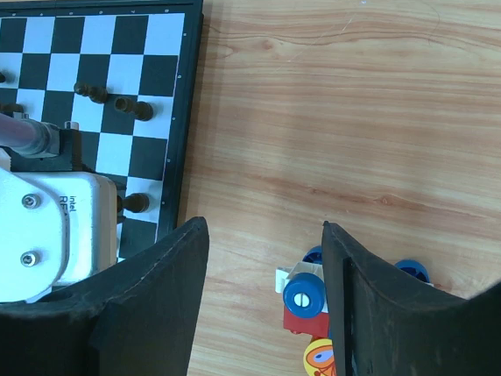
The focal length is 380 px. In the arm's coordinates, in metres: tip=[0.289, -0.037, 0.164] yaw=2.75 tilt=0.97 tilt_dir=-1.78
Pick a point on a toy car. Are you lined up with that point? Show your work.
Toy car: pixel (305, 294)
Where the gripper would land if it went straight down: (324, 217)
Gap right in the image ≈ -0.003 m
Gap up in the image ≈ -0.047 m
Image right, in the arm's axes = (cos(yaw), sin(yaw)) = (cos(2.75), sin(2.75)) = (-0.924, 0.382)
Image up, in the arm's axes = (-sin(yaw), cos(yaw)) = (-0.382, -0.924)
Move = gap right × image right + gap up × image up = -0.003 × (-0.924, 0.382) + (-0.047) × (-0.382, -0.924) = (0.021, 0.042) m
Target = tip + move = (0.289, -0.037) + (0.021, 0.042) = (0.310, 0.005) m
Length of the move = √(0.021² + 0.042²) = 0.047 m
Lined up (within 0.02 m)? 0.047 ≥ 0.02, so no
